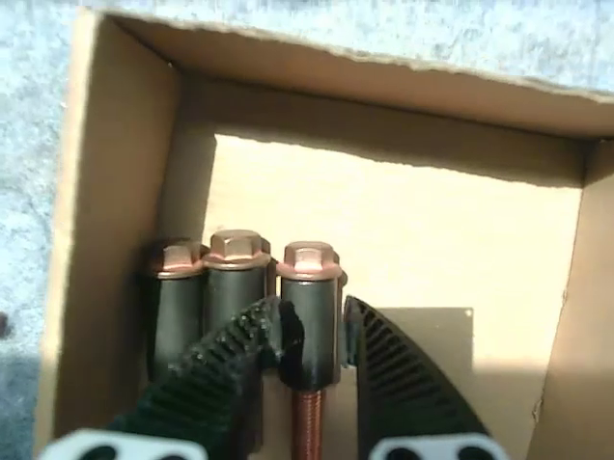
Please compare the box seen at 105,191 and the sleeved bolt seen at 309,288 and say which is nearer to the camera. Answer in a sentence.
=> Of the box seen at 105,191 and the sleeved bolt seen at 309,288, nearest the camera position is the box.
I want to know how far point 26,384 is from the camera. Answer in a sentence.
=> Looking through the camera, point 26,384 is about 15.5 cm away.
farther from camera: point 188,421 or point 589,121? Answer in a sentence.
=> Of point 188,421 and point 589,121, the one with the larger depth is point 589,121.
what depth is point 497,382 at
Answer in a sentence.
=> The range from the camera to point 497,382 is 15.5 cm.
